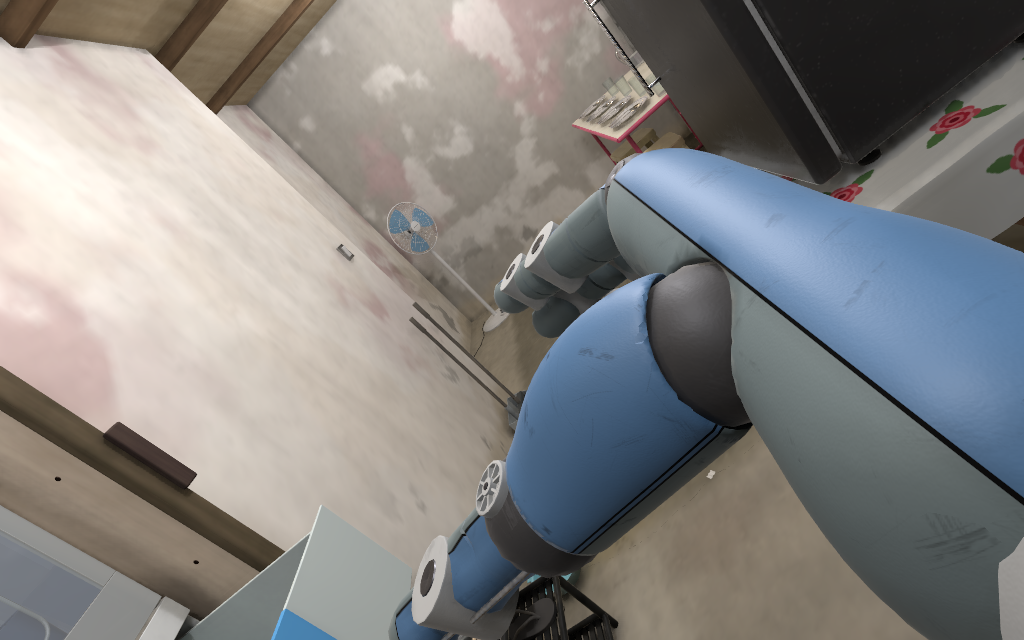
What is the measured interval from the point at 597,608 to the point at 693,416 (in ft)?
5.321

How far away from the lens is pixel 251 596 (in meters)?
0.631

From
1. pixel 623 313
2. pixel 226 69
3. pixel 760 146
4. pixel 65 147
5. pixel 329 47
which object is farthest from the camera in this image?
pixel 329 47

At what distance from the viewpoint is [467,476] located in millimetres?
2060

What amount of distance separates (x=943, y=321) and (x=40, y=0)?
7.612 ft

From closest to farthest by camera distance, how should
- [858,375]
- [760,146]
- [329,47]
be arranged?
[858,375], [760,146], [329,47]

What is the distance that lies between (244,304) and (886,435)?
184.3cm

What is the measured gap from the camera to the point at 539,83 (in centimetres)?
397.5

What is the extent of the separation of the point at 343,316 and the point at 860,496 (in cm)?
218.3

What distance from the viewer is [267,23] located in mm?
3103

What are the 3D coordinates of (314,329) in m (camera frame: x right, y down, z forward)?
(-0.718, 0.035, 1.898)

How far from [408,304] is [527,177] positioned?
1.948 meters

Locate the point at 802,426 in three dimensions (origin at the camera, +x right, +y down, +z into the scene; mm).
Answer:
(47, 17, 84)

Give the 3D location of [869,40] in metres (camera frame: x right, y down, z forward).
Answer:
(0.582, -0.455, 0.850)

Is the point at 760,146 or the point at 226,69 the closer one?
the point at 760,146

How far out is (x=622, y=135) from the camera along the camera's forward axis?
2.495 m

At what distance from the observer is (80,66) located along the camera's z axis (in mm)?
1839

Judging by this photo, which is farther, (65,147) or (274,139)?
(274,139)

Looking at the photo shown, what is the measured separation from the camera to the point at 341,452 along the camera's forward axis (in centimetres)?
156.8

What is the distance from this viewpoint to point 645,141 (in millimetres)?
3330

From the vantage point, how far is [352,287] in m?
2.375

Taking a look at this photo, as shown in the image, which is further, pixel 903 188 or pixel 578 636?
pixel 578 636

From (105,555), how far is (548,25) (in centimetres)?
407.5
